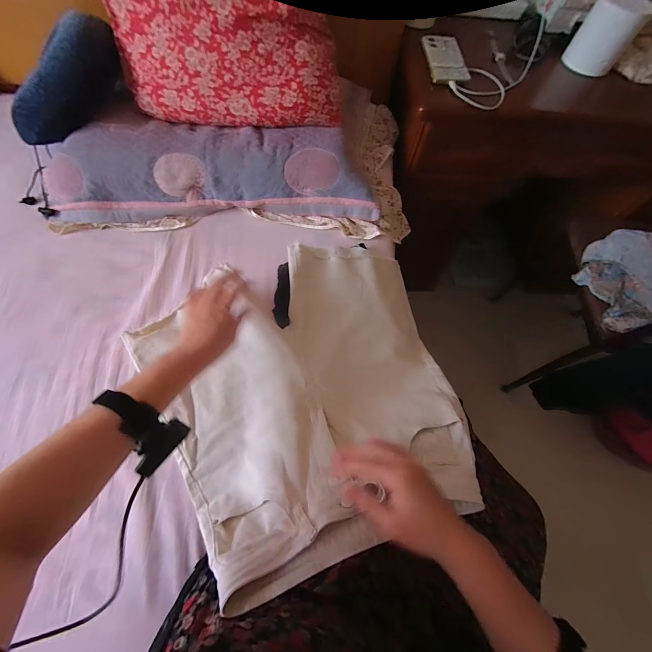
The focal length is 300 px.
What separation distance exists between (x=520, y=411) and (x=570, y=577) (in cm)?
86.4

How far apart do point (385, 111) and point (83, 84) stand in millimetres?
680

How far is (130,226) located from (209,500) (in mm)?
574

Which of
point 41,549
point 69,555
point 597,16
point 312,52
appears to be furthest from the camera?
point 597,16

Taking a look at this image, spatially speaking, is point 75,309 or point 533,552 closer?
point 533,552

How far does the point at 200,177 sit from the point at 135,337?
0.353 meters

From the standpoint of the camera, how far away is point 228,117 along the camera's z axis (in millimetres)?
630

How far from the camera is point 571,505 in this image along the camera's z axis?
5.061ft

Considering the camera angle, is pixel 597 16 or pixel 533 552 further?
pixel 597 16

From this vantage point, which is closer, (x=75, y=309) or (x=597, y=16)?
(x=75, y=309)

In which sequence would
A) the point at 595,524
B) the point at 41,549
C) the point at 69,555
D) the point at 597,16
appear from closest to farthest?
the point at 41,549 → the point at 69,555 → the point at 597,16 → the point at 595,524

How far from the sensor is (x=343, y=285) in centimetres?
57.8

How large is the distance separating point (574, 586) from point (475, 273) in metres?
1.701

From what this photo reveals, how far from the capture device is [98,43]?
604mm

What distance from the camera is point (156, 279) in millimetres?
604

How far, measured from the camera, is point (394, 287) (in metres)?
0.625

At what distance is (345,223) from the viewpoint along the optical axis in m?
0.663

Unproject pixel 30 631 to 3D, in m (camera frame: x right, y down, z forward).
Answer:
(-0.384, 0.397, 0.388)

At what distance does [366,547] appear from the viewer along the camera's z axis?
35.7cm

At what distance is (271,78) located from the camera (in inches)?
22.95

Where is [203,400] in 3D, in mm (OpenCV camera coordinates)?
(-210, 127, 509)

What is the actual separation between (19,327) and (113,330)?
0.557ft

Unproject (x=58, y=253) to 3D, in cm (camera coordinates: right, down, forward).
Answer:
(-54.7, -14.7, 61.0)
